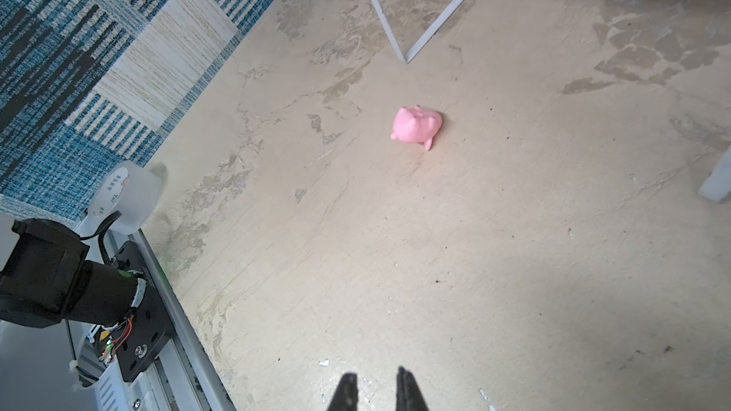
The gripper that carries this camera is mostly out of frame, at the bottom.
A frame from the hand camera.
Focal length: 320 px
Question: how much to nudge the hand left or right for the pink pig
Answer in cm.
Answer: It comes to 3.8 centimeters right.

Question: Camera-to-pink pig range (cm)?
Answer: Depth: 27.3 centimeters.

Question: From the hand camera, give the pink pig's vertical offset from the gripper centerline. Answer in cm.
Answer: Shift 2.8 centimeters up to line up.

